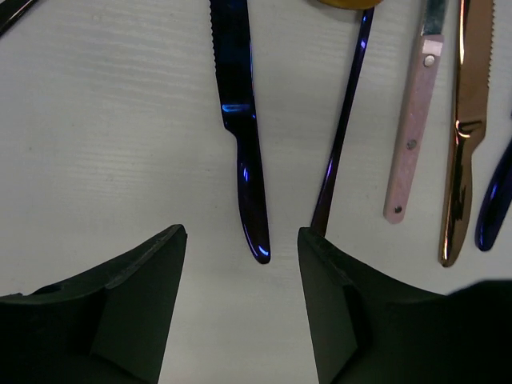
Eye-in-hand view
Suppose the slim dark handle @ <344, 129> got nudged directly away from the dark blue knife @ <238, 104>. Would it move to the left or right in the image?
right
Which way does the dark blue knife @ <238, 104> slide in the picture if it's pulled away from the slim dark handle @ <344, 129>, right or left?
left
